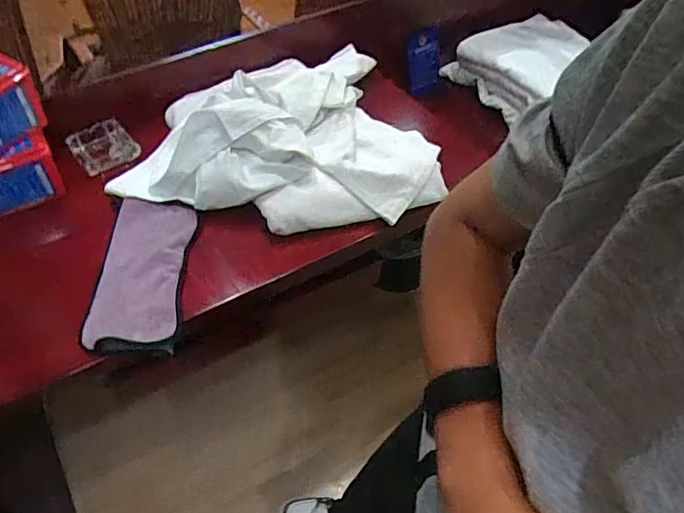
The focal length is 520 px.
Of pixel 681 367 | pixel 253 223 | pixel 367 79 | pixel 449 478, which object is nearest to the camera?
pixel 681 367

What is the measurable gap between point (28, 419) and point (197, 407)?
0.424m

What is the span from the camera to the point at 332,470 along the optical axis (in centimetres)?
137.0

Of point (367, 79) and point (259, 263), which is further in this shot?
point (367, 79)

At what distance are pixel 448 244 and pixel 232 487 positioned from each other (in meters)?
1.080

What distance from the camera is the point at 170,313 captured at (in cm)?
74.7

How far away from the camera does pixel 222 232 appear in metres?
0.854

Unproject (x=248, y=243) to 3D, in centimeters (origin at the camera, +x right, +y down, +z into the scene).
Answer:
(-15.6, -2.0, 84.7)

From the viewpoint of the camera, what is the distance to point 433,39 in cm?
139.9

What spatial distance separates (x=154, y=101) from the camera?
1132mm

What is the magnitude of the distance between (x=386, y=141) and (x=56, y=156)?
60.9cm

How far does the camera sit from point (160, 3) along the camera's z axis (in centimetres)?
143.6

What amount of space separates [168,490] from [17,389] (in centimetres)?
44.4

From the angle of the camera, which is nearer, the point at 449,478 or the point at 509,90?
the point at 449,478

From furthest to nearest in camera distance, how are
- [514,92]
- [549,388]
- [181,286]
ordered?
[514,92]
[181,286]
[549,388]

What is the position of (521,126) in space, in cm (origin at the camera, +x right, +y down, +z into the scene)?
(11.5, -8.3, 36.4)

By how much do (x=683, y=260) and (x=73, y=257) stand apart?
102.2 centimetres

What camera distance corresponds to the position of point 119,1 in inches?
54.02

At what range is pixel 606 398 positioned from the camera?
27.3cm

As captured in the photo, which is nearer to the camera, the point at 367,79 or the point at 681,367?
the point at 681,367

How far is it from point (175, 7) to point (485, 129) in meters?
0.906

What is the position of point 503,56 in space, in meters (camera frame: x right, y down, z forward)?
(0.376, -0.471, 1.343)

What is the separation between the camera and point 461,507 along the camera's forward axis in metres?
0.322
